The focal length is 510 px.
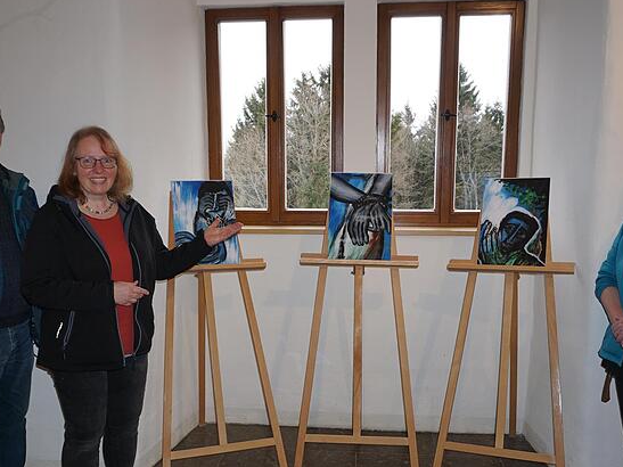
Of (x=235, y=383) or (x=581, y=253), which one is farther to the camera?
(x=235, y=383)

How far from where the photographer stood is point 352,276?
323cm

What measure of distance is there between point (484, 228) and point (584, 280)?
1.80 feet

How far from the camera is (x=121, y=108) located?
8.57ft

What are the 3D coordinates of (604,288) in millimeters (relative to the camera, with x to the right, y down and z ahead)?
(1223, 231, 2088)

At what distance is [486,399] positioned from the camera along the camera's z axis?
3221 millimetres

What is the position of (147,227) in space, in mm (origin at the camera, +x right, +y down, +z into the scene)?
(-675, -26, 2125)

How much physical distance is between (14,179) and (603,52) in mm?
2676

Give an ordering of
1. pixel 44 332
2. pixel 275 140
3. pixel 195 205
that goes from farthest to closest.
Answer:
pixel 275 140 → pixel 195 205 → pixel 44 332

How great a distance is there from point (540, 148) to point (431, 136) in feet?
2.16

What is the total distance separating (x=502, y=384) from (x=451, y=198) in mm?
1169

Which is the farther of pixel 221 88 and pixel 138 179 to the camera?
pixel 221 88

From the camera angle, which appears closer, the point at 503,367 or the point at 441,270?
the point at 503,367

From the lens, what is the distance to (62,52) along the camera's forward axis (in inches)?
101

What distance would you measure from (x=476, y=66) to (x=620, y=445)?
2253mm

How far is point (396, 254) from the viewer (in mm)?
2987

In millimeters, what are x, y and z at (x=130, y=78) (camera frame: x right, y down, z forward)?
(-936, -805, 2669)

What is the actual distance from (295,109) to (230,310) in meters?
1.38

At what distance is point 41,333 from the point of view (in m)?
1.93

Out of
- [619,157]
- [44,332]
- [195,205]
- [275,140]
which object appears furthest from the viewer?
[275,140]

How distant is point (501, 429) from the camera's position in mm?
2739

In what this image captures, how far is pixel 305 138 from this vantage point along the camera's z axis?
335cm

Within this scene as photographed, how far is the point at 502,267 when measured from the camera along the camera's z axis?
8.39ft
